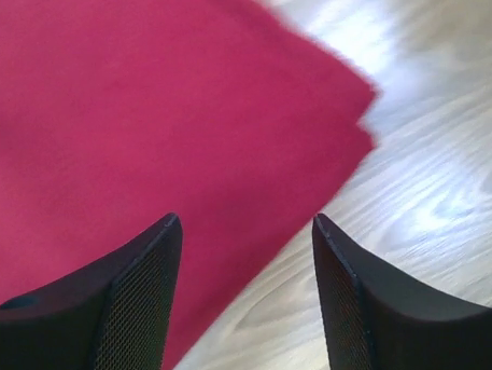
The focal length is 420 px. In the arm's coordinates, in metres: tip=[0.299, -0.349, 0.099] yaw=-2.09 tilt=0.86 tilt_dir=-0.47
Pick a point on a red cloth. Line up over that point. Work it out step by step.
Red cloth: at (102, 90)
Where the gripper would land: (258, 204)
Offset right in the image ≈ -0.076 m
Offset up in the image ≈ 0.058 m
Image right, in the arm's axes = (cos(yaw), sin(yaw)) = (cos(-2.09), sin(-2.09)) = (-0.496, -0.868)
Image up, in the arm's axes = (-sin(yaw), cos(yaw)) = (0.868, -0.496)
Move = offset right · image right + offset up · image up = -0.076 · (-0.496, -0.868) + 0.058 · (0.868, -0.496) = (0.088, 0.037) m
Target = tip + move = (0.299, -0.349) + (0.088, 0.037) = (0.387, -0.312) m
Distance to move = √(0.088² + 0.037²) = 0.095 m
Lined up before the move (within 0.02 m)? 0.095 ≥ 0.02, so no
